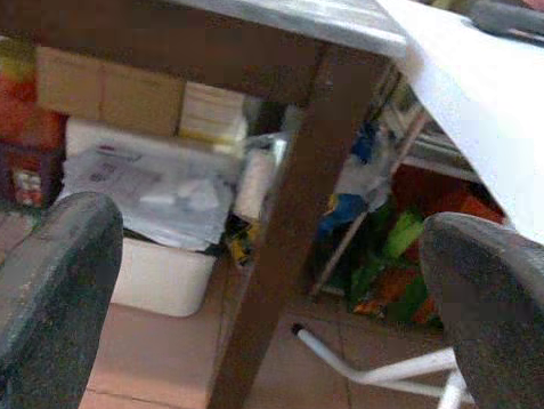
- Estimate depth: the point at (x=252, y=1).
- 399 mm.
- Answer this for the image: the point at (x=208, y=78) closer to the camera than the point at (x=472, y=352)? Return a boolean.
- False
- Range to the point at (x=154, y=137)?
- 989 mm.
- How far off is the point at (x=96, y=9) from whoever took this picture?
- 429 mm.
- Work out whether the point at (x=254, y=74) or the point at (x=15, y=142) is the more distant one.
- The point at (x=15, y=142).
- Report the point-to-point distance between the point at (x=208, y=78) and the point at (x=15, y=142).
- 762 mm.
